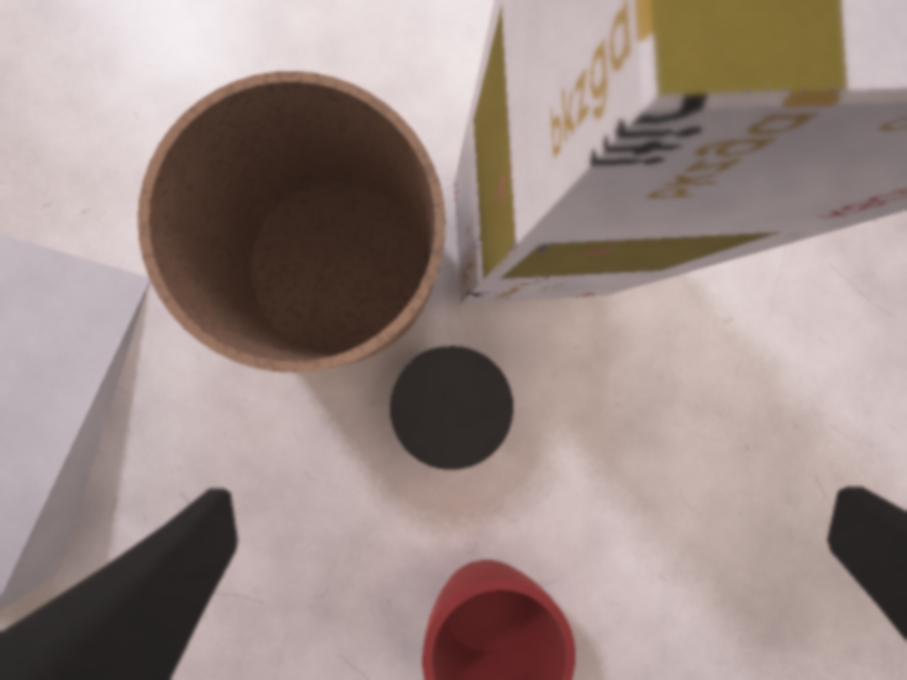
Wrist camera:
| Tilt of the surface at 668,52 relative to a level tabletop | 0° |
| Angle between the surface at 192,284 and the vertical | 0° |
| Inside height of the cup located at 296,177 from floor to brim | 0.083 m |
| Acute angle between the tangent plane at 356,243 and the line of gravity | 90° |
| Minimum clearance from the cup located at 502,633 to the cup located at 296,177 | 0.086 m |
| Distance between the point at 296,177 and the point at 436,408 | 0.102 m |
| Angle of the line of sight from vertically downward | 4° |
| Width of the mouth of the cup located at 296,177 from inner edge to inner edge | 0.072 m |
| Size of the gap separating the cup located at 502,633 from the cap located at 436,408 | 0.037 m |
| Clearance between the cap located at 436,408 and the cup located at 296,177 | 0.009 m |
